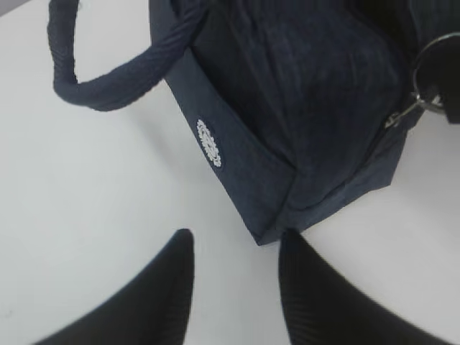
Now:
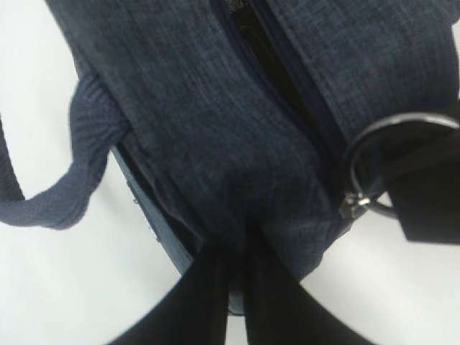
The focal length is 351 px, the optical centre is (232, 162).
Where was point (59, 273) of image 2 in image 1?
[122, 225]
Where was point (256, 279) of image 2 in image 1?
on the gripper
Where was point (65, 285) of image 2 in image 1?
[127, 235]
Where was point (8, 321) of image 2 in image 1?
[78, 260]
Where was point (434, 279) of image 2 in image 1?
out of view
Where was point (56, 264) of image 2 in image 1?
[120, 217]
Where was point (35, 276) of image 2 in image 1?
[102, 226]
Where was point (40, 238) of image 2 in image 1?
[108, 197]
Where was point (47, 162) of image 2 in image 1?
[116, 136]
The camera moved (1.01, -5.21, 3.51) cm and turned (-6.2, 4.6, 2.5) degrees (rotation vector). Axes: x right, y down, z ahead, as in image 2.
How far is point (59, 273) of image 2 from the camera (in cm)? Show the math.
In image 1: (122, 225)
Lens distortion: small
Without the rotation = (122, 225) rotated by (6.2, -4.6, -2.5) degrees = (94, 193)
Parallax in y = 193 - 273 = -80 px
Pixels from centre = 193 - 162 = 31 px
Depth = (focal length * move down - pixels from centre * move ahead) / parallax = (351 * (-5.21) - 31 * 3.51) / (-80) = (-1828.71 - 108.81) / (-80) = -1937.52 / (-80) = 24.2 cm
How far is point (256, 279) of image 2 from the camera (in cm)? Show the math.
In image 1: it moves with the camera, so can't triangulate
Depth by eye ~ 8.7 cm
